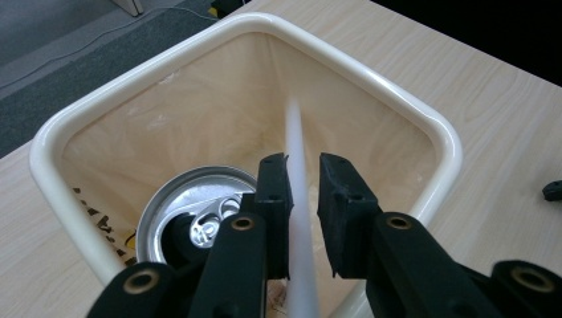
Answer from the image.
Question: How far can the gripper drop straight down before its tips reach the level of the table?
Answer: About 0.159m

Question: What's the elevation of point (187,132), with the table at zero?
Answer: About 0.094m

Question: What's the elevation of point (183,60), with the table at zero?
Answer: About 0.143m

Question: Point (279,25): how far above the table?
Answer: About 0.147m

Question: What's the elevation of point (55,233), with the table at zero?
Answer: About 0.000m

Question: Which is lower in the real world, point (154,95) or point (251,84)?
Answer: Point (251,84)

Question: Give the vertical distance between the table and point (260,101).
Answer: About 0.083m

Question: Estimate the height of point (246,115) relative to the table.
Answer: About 0.074m

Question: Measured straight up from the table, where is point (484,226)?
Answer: About 0.000m

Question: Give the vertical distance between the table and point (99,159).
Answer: About 0.121m

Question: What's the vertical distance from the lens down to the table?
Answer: About 0.262m

